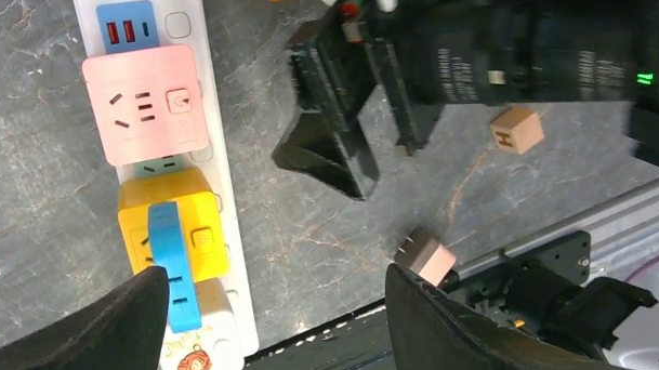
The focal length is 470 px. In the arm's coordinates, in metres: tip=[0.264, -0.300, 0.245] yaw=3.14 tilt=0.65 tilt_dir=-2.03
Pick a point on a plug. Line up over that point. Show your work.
Plug: pixel (141, 81)
Going straight down, the gripper lands at: (189, 167)
Error right in the picture ≈ -0.029 m
Error up in the picture ≈ 0.057 m
Picture right, in the arm's axes = (cos(yaw), sin(yaw)) = (cos(3.14), sin(3.14)) = (-1.000, 0.002)
Picture up, in the arm's axes = (-sin(yaw), cos(yaw)) = (-0.002, -1.000)
Move = error right × picture right + error up × picture up = -0.029 × (-1.000, 0.002) + 0.057 × (-0.002, -1.000) = (0.029, -0.057) m
New position = tip + move = (0.264, -0.300) + (0.029, -0.057) = (0.293, -0.357) m
Length of the move = √(0.029² + (-0.057)²) = 0.064 m
Lined up already (within 0.02 m)? 0.064 ≥ 0.02, so no
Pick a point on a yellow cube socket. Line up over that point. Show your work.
Yellow cube socket: pixel (183, 186)
Going straight down, the gripper lands at: (189, 167)
Error right in the picture ≈ -0.008 m
Error up in the picture ≈ -0.007 m
Picture right, in the arm's axes = (cos(yaw), sin(yaw)) = (cos(3.14), sin(3.14)) = (-1.000, 0.002)
Picture up, in the arm's axes = (-sin(yaw), cos(yaw)) = (-0.002, -1.000)
Move = error right × picture right + error up × picture up = -0.008 × (-1.000, 0.002) + (-0.007) × (-0.002, -1.000) = (0.008, 0.007) m
New position = tip + move = (0.264, -0.300) + (0.008, 0.007) = (0.272, -0.293) m
Length of the move = √(0.008² + 0.007²) = 0.011 m
Lined up already (within 0.02 m)? 0.011 < 0.02, so yes
